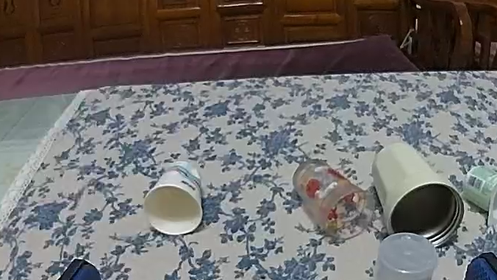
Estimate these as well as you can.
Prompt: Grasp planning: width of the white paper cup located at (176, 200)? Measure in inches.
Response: 2.9 in

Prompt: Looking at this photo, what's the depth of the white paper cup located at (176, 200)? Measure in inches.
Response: 20.6 in

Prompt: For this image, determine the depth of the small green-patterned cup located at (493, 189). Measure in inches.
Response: 20.1 in

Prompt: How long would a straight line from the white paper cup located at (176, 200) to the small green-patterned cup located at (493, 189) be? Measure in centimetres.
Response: 38.6 cm

